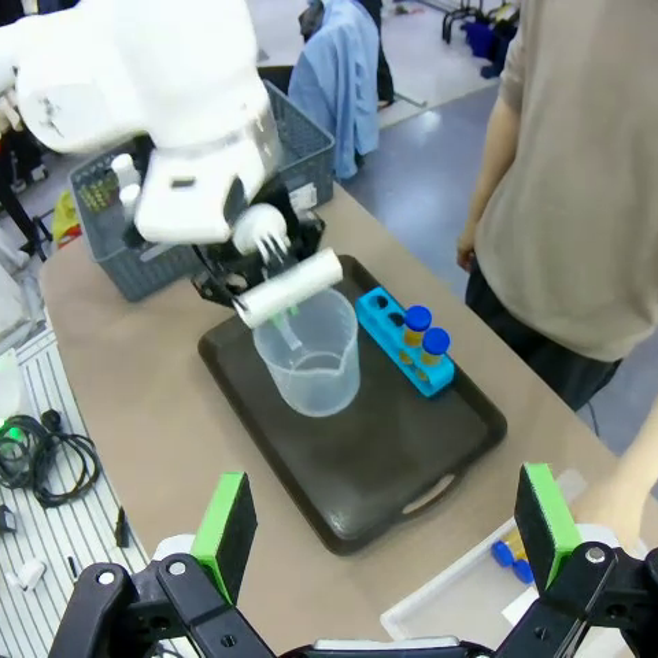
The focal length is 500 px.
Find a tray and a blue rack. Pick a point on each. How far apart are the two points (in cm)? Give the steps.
Tray: pixel (357, 469), depth ≈ 63.7 cm
Blue rack: pixel (381, 314), depth ≈ 69.2 cm
Difference across the image ≈ 20.7 cm
Depth difference = 69.2 - 63.7 = 5.5 cm
Straight-line distance = √(difference across the image² + depth difference²) = √(20.7² + 5.5²) = 21.4 cm
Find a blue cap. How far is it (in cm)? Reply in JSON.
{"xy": [418, 318], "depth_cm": 62.1}
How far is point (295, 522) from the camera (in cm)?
60.6
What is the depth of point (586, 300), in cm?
65.0
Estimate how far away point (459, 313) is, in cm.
76.2
